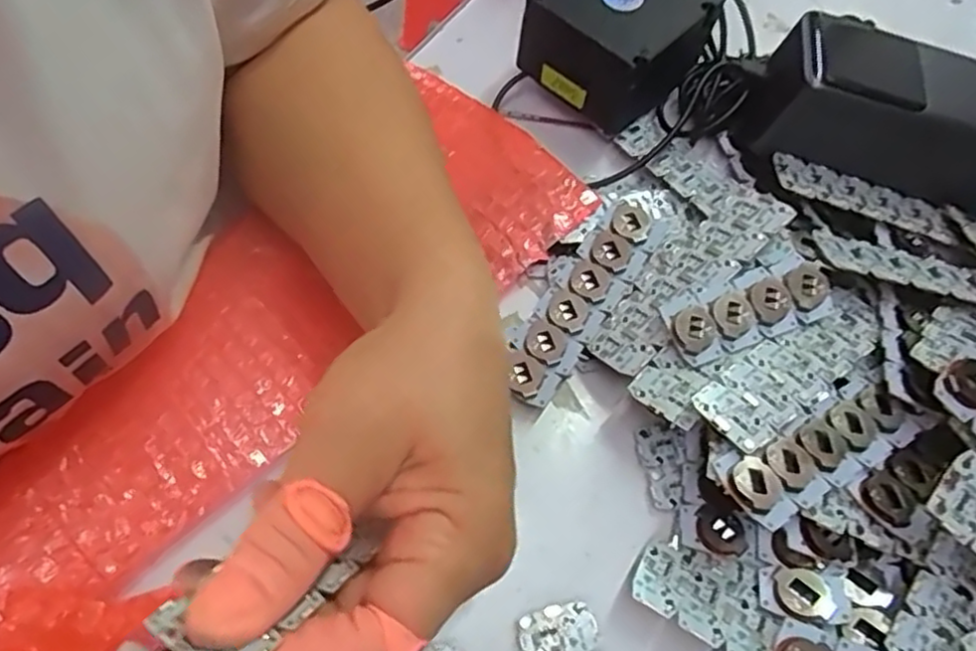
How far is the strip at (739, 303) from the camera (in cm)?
27.8
